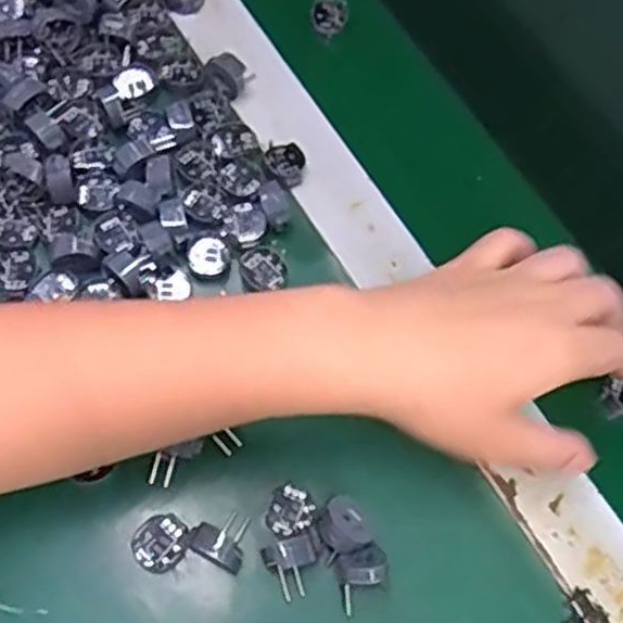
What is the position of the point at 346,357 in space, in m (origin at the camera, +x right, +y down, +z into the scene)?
(0.014, 0.019, 0.327)

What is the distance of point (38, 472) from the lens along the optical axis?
34.7 cm

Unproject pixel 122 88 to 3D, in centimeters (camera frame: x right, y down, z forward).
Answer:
(-12.0, -14.2, 49.7)

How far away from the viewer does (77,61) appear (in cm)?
49.9

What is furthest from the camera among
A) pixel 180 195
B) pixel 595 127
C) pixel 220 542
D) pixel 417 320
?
pixel 595 127

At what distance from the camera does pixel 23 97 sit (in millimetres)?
481

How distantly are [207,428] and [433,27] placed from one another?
2.633ft

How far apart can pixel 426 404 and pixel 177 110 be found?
0.25 m

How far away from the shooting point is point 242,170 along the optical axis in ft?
1.60

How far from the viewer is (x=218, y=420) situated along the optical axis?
34.2cm

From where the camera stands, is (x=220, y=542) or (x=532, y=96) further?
(x=532, y=96)

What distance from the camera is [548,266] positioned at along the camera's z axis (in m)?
0.40

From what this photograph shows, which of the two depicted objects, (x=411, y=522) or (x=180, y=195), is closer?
(x=411, y=522)

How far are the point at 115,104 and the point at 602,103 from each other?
73.8 centimetres

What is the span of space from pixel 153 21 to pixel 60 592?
35.7 cm

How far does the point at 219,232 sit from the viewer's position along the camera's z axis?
1.539 ft

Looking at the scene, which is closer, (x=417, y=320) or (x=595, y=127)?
(x=417, y=320)

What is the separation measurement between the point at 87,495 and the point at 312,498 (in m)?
0.12

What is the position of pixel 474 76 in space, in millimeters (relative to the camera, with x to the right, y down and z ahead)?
(212, -306, 1037)

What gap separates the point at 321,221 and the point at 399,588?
0.22 meters

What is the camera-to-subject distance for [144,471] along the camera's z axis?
1.376 ft

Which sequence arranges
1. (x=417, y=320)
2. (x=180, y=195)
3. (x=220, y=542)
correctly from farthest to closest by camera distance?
1. (x=180, y=195)
2. (x=220, y=542)
3. (x=417, y=320)

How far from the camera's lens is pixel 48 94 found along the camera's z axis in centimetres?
48.6
